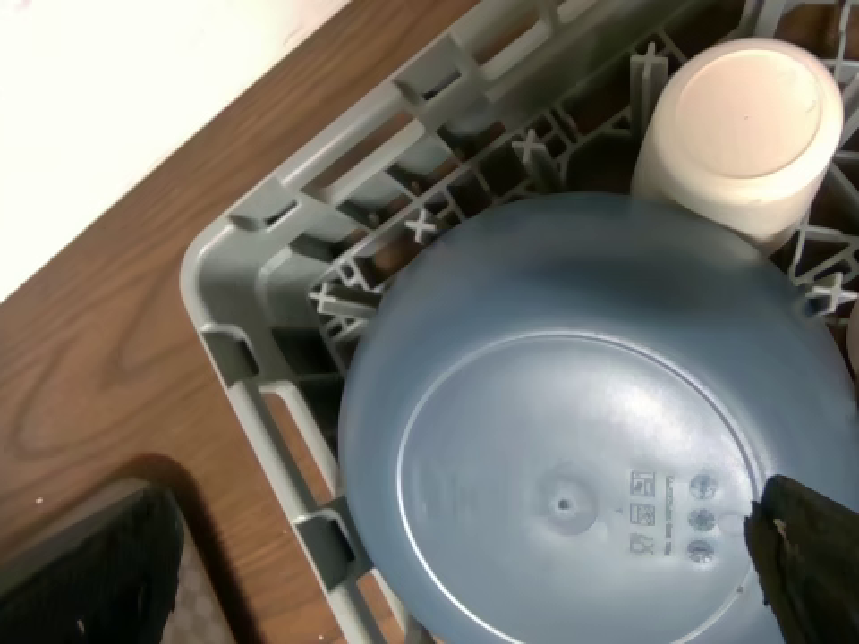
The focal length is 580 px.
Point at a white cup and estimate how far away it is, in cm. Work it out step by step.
Position in the image: (741, 140)
Opposite edges: (707, 216), (782, 44)
Span in pixels = sqrt((782 - 707)^2 + (216 - 44)^2) = 188 px
Actual span ≈ 5.8 cm
Distance = focal length * actual span / span in pixels = 580 * 5.8 / 188 = 17.9 cm
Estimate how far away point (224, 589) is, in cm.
36.3
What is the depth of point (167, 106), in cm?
36.2
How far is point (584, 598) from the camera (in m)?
0.188
